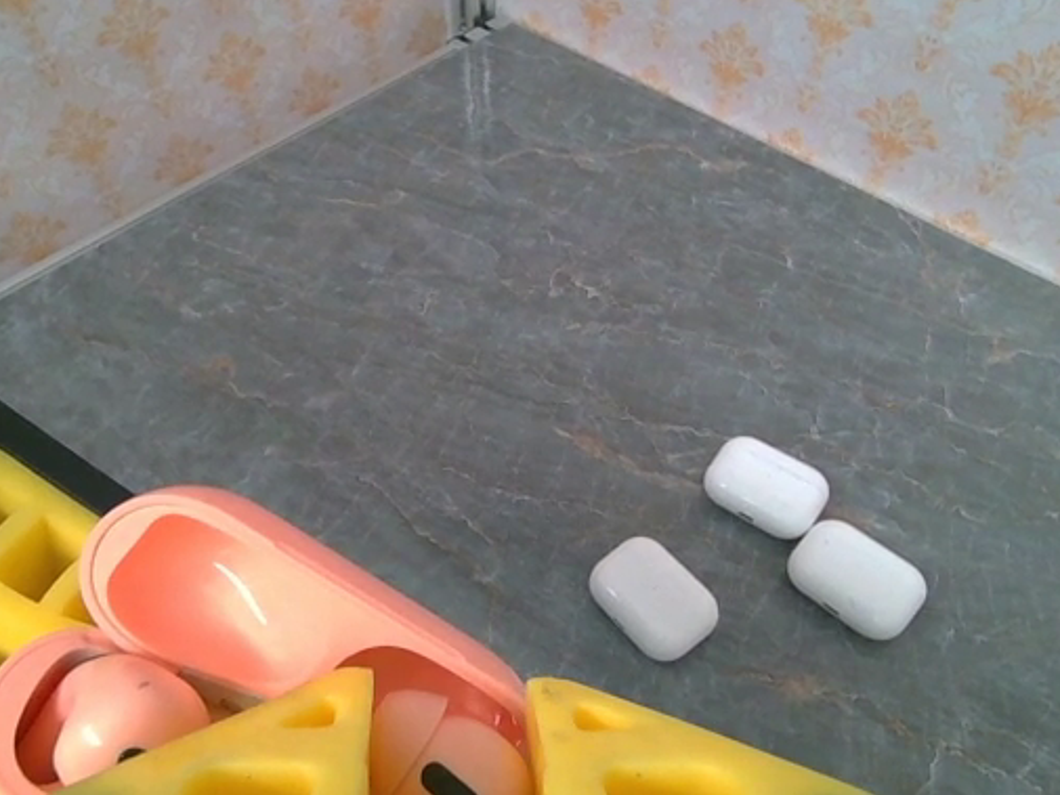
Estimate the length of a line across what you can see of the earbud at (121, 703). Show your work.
Physical size ≈ 1.9 cm
Edges: (17, 749), (181, 678)
Apparent size = √((181 − 17)² + (749 − 678)²) = 179 px
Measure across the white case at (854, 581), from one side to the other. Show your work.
Physical size ≈ 4.3 cm
Edges: (833, 614), (880, 544)
Apparent size = √((880 − 833)² + (614 − 544)²) = 84 px
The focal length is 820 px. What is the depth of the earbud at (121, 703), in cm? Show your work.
Distance from the camera = focal length × physical size / apparent size = 820 × 1.9 / 179 = 8.7 cm
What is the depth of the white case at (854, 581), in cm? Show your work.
Distance from the camera = focal length × physical size / apparent size = 820 × 4.3 / 84 = 42.0 cm
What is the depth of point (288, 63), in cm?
73.7
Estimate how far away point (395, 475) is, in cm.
46.9
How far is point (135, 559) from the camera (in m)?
0.094
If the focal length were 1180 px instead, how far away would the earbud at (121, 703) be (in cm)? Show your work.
Distance from the camera = focal length × physical size / apparent size = 1180 × 1.9 / 179 = 12.5 cm
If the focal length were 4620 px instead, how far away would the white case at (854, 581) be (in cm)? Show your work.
Distance from the camera = focal length × physical size / apparent size = 4620 × 4.3 / 84 = 236.5 cm
